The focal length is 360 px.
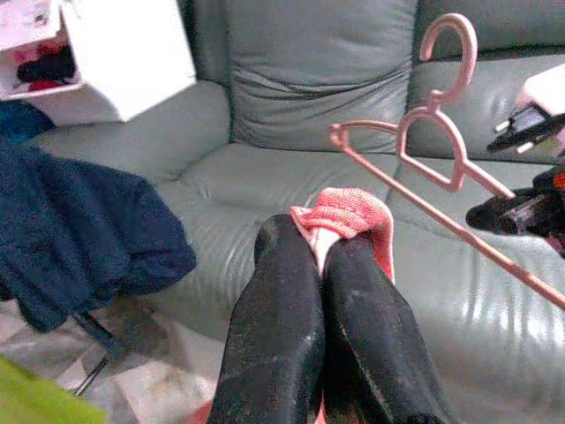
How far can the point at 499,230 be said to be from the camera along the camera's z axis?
239mm

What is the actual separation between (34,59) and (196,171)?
0.477 m

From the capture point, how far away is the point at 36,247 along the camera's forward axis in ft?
1.388

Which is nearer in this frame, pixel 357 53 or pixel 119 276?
pixel 119 276

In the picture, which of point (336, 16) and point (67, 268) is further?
point (336, 16)

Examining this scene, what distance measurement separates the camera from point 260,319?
6.1 cm

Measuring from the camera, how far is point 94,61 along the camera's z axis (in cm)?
80.6

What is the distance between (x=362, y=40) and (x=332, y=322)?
3.116 feet

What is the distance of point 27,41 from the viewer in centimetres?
70.5

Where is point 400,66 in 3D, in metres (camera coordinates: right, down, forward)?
(0.297, -0.370, 0.920)

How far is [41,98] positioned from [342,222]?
1.047 meters

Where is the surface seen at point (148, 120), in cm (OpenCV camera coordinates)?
(-35.0, -23.3, 92.7)

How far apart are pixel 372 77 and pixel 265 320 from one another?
0.954 meters

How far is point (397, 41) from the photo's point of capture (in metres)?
0.897

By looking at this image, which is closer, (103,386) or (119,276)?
(119,276)

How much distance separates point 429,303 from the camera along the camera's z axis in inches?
21.14

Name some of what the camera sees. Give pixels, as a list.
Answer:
- pink plastic hanger (441, 149)

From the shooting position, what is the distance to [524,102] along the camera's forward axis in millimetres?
214
